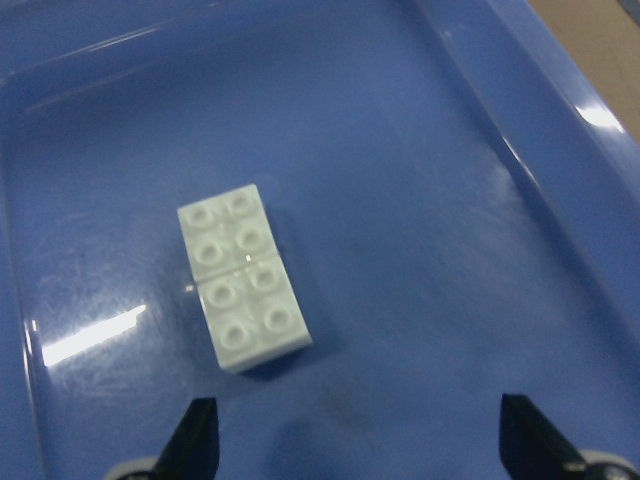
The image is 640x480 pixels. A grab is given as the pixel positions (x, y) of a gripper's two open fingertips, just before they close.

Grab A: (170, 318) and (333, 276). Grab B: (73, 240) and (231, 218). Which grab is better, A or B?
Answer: A

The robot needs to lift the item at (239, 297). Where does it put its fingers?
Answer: [[181, 305], [310, 256]]

